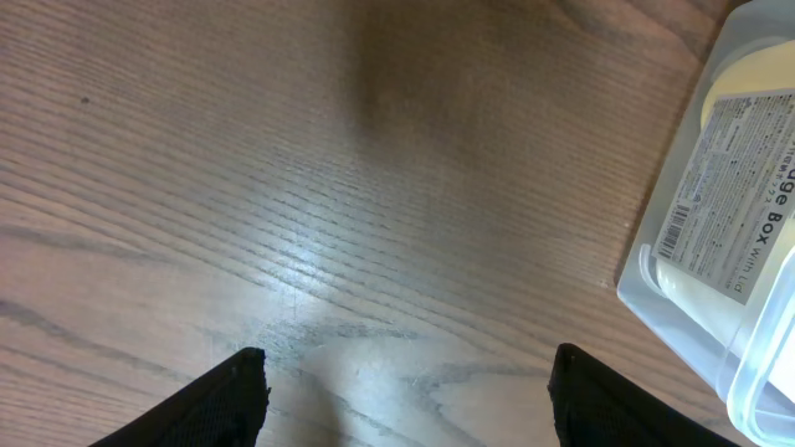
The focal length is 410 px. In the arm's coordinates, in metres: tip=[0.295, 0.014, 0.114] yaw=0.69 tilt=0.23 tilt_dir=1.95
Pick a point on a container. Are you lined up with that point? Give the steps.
Container: pixel (729, 334)
Where the gripper would land: (382, 233)
Gap right in the picture ~ 0.129 m
Gap up in the picture ~ -0.018 m
Picture right, in the arm's axes = (cos(yaw), sin(yaw)) = (cos(0.69), sin(0.69)) = (0.771, 0.637)
Picture up, in the arm's axes = (-sin(yaw), cos(yaw)) = (-0.637, 0.771)
Move = gap right * picture right + gap up * picture up = 0.129 * (0.771, 0.637) + (-0.018) * (-0.637, 0.771) = (0.111, 0.068) m
Target = tip + move = (0.295, 0.014) + (0.111, 0.068) = (0.406, 0.082) m
Distance to move = sqrt(0.111**2 + 0.068**2) = 0.130 m
Lined up (within 0.02 m)? 0.130 >= 0.02, so no
